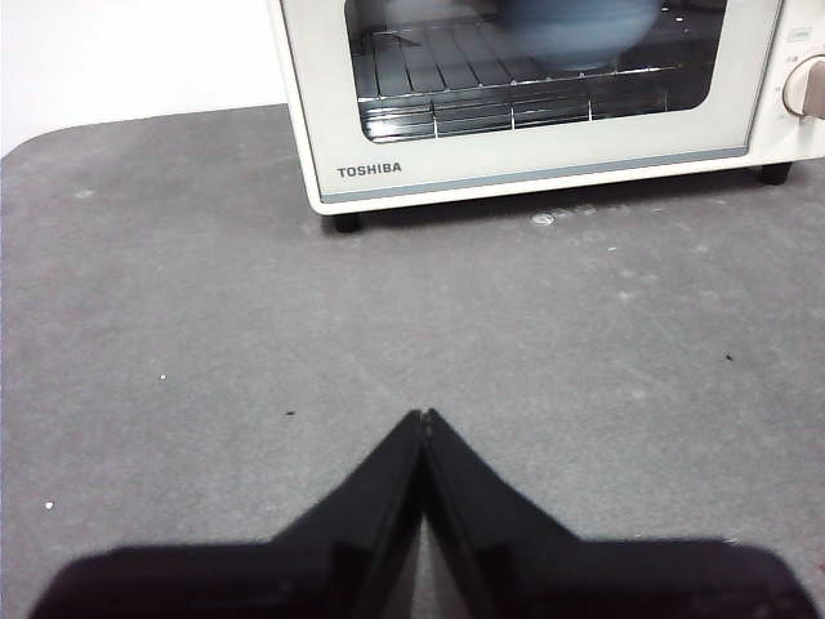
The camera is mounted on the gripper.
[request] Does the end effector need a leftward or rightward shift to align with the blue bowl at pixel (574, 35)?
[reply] right
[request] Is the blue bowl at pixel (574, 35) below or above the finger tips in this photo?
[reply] above
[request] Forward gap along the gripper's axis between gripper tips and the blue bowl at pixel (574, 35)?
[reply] 29 centimetres
